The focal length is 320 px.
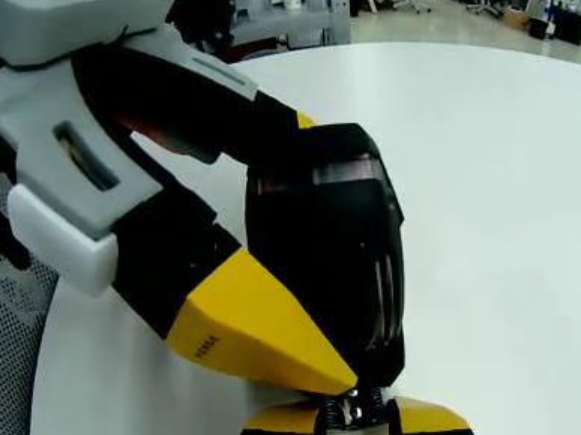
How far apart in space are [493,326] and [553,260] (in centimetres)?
6.3

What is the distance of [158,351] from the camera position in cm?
14.7

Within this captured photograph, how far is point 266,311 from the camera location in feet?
0.228

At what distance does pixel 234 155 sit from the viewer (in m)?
0.141

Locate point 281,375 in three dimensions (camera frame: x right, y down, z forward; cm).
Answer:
(-0.3, 4.0, 7.4)

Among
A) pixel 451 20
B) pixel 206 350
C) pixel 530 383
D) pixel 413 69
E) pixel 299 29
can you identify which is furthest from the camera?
pixel 451 20

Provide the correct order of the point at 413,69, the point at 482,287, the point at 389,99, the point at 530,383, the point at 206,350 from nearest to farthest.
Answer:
the point at 206,350, the point at 530,383, the point at 482,287, the point at 389,99, the point at 413,69

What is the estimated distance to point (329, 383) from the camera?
0.247 feet

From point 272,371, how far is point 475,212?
15.6 centimetres

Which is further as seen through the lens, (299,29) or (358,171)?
(299,29)

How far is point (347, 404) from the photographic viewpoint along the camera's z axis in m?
0.102

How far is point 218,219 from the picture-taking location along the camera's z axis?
0.667ft

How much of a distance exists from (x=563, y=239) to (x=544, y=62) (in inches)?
15.99

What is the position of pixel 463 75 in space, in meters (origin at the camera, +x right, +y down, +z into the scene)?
(0.188, -0.170, 0.301)

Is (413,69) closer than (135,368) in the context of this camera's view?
No

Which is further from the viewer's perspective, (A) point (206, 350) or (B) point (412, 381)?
(B) point (412, 381)

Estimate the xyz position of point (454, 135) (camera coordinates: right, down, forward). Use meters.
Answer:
(0.125, -0.068, 0.222)

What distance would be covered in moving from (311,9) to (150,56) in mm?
937

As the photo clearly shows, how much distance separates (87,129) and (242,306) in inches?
2.43

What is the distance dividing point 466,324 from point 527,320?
0.034 meters

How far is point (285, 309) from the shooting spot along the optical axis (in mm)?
72

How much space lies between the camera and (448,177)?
0.191 m

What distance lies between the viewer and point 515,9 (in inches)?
104.92
